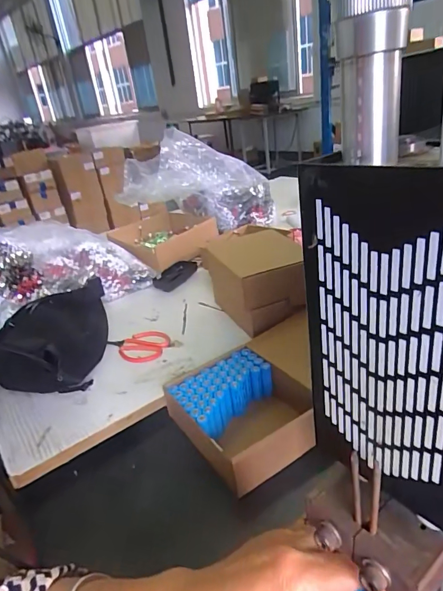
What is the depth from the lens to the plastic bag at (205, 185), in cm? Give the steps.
Edges: (124, 162), (273, 203)
True size parallel to the image plane ≈ 36.9 cm
Size in the image = √((273 - 124)² + (203 - 162)²) = 155 px
Focal length ≈ 400 px
Distance = focal length × true size / size in the image = 400 × 36.9 / 155 = 95.2 cm
